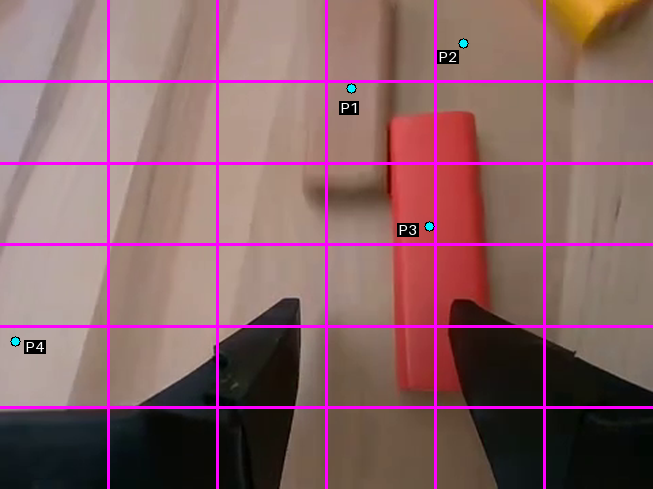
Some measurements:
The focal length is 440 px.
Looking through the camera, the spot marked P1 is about 13.6 centimetres away.
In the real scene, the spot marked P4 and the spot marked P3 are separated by 13.8 centimetres, point to point.
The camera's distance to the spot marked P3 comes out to 11.7 centimetres.
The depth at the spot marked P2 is 14.1 centimetres.
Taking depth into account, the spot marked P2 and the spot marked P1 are 4.1 centimetres apart.
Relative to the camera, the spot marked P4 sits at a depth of 14.6 centimetres.
